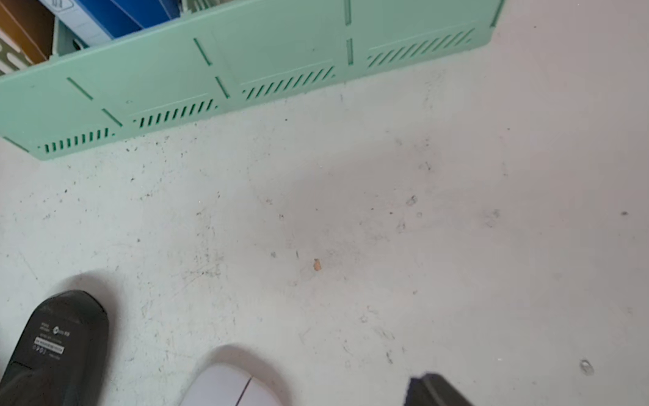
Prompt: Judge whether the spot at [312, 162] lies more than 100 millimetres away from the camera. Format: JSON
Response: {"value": true}

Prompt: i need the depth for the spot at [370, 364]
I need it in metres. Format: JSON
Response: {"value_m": 0.233}

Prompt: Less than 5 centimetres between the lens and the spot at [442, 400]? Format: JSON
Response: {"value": false}

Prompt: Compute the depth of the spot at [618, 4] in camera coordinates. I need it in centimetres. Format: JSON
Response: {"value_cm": 27.5}

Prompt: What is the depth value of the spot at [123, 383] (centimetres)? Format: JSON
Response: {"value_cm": 23.9}

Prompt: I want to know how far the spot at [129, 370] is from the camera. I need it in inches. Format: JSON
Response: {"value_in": 9.5}

